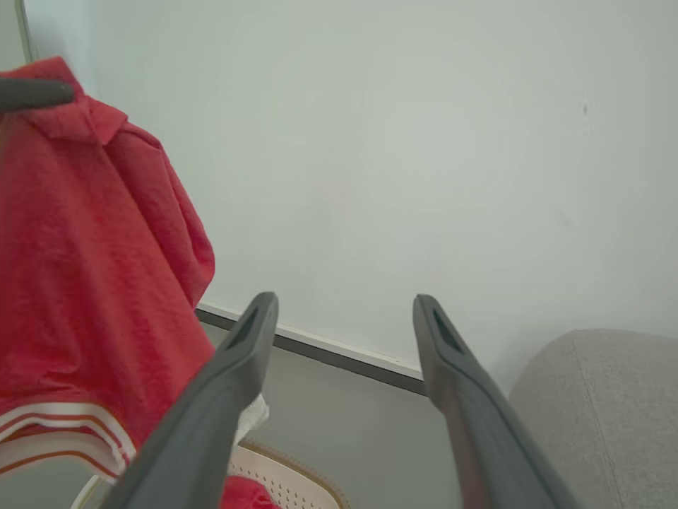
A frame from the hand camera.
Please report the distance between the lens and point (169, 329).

Roughly 21.2cm

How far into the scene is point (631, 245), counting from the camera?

Roughly 50.4cm

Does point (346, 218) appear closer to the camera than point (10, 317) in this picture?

No

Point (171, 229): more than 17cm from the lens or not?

Yes

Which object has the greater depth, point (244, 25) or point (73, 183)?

Point (244, 25)

